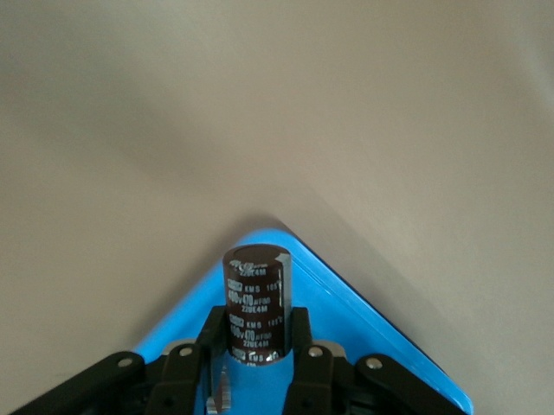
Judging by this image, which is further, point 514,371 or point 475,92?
point 514,371

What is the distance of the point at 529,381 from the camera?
0.397m

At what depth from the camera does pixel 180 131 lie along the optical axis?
0.310 metres

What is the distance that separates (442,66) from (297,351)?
299mm

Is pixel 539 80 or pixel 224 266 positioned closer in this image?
pixel 224 266

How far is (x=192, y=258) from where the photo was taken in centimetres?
34.0

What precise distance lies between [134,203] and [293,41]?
0.211 meters

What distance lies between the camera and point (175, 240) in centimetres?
33.4

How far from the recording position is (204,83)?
30.1 centimetres

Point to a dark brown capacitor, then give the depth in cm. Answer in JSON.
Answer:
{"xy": [257, 298], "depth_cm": 14.0}

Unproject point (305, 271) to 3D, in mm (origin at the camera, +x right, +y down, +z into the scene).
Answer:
(26, 63, 347)

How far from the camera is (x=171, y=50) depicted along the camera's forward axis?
294mm

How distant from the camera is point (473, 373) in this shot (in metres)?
0.390

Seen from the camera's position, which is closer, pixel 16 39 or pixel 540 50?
pixel 16 39

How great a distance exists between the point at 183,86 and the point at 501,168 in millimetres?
319

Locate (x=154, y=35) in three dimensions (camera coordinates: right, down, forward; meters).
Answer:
(-0.109, -0.153, 0.290)

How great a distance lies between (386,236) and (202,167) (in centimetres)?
19.7

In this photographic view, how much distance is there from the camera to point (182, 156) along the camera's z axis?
0.315m
